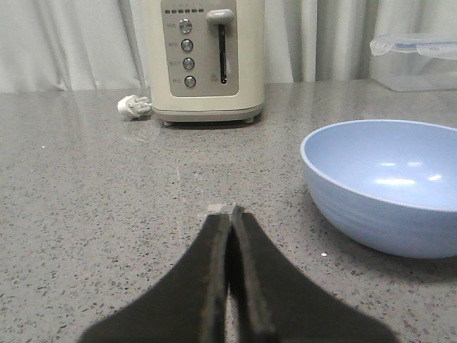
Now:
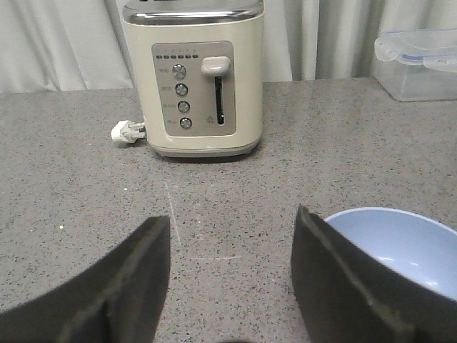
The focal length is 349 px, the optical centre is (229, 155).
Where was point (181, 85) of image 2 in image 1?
[187, 40]
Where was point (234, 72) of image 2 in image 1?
[237, 28]
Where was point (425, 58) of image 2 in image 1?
[419, 45]
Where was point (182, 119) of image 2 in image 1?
[187, 77]
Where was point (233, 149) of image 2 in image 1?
[235, 112]
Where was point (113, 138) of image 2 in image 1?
[119, 110]
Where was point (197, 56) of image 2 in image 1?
[202, 10]
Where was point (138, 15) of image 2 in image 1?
out of view
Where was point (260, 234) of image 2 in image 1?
[261, 171]
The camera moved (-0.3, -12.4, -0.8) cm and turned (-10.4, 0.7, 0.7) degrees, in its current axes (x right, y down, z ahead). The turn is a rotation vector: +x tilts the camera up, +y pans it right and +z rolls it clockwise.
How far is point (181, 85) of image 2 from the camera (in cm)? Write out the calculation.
Match in image 1: (187, 40)
Lens distortion: small
Corrected for the turn = (187, 40) rotated by (10.4, -0.7, -0.7) degrees = (177, -35)
Parallax in y = -35 - 85 = -120 px
Pixels from centre = -35 - 155 = -190 px
Depth = (focal length * move down - pixels from centre * move ahead) / parallax = (349 * (-12.4) - (-190) * (-0.8)) / (-120) = (-4327.6 - 152) / (-120) = -4479.6 / (-120) = 37.3 cm
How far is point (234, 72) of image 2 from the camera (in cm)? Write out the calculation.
Match in image 1: (237, 28)
Lens distortion: small
Corrected for the turn = (237, 28) rotated by (10.4, -0.7, -0.7) degrees = (231, -50)
Parallax in y = -50 - 72 = -122 px
Pixels from centre = -50 - 155 = -205 px
Depth = (focal length * move down - pixels from centre * move ahead) / parallax = (349 * (-12.4) - (-205) * (-0.8)) / (-122) = (-4327.6 - 164) / (-122) = -4491.6 / (-122) = 36.8 cm
